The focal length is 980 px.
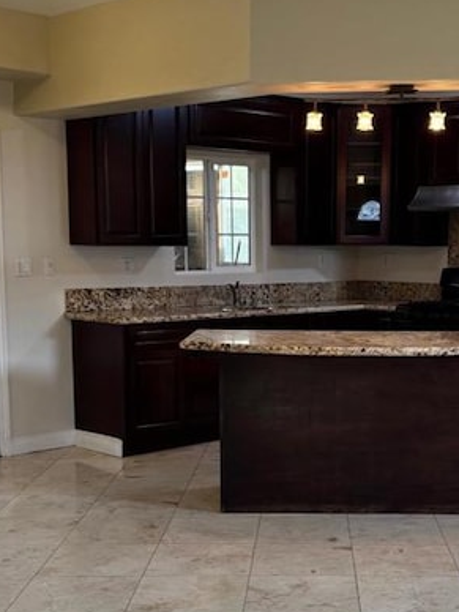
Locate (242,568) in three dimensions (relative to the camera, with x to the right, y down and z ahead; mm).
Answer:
(52, 1136, 4157)

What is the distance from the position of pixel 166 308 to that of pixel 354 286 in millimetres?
1950

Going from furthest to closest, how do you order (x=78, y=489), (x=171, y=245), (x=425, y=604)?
(x=171, y=245)
(x=78, y=489)
(x=425, y=604)

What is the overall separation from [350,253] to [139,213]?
241cm

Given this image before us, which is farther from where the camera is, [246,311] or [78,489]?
[246,311]

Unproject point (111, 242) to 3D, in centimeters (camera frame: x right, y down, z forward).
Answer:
(-76, -40, 652)

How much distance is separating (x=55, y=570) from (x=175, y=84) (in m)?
2.47

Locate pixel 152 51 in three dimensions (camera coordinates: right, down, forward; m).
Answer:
(-0.39, -1.31, 5.29)

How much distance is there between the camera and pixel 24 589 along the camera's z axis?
3.99 m

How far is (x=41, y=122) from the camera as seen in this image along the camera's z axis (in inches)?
258

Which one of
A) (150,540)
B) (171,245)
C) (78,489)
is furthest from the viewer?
(171,245)

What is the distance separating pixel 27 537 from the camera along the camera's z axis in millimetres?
4717

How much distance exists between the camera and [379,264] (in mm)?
8215

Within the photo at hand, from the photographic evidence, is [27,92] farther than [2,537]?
Yes

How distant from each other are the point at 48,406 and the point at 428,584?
3457 mm

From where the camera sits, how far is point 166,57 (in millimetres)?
5187

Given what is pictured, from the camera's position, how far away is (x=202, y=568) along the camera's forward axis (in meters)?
4.18

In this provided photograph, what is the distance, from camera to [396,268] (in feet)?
26.6

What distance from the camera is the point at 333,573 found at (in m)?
4.06

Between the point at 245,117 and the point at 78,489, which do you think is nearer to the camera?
the point at 78,489

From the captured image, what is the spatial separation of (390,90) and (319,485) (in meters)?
2.09

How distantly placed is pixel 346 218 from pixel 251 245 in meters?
0.77

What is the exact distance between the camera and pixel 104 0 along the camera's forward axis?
18.2 feet
